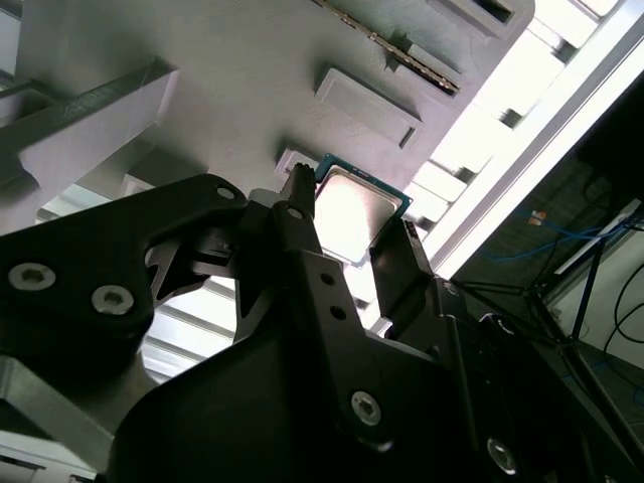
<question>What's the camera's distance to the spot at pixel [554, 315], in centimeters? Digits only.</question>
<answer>123.8</answer>
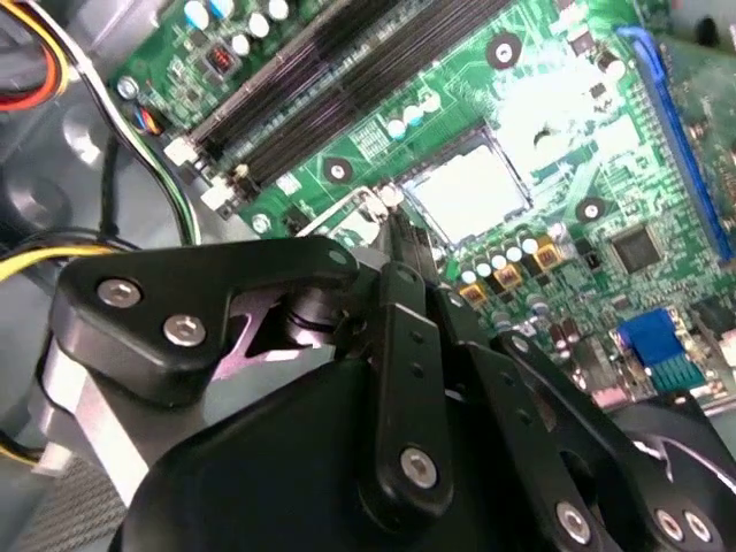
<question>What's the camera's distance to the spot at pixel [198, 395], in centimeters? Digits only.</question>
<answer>7.4</answer>
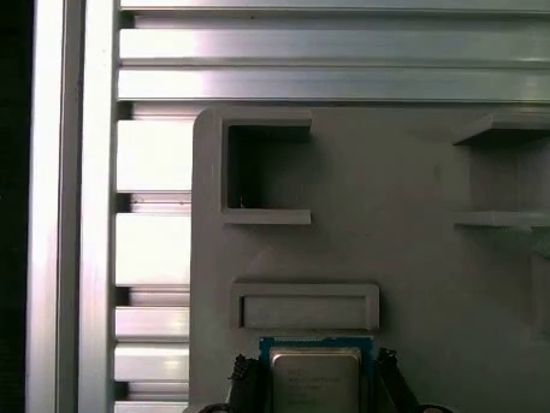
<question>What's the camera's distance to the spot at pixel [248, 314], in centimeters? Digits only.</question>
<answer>18.8</answer>
